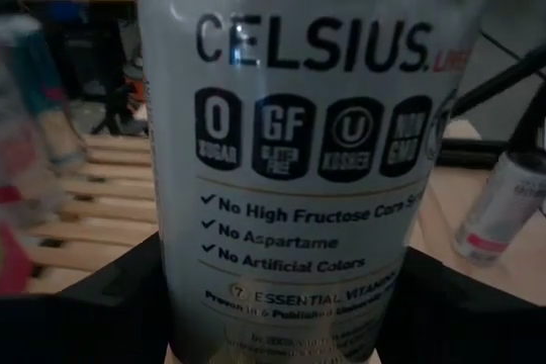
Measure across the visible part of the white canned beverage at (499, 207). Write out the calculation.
Real size ≈ 15.6 cm
Endpoints: (462, 254), (544, 151)
Size in pixels = √((544 - 462)² + (254 - 151)²) = 132 px
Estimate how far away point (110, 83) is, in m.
2.732
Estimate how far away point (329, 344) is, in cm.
6.7
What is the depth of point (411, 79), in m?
0.049
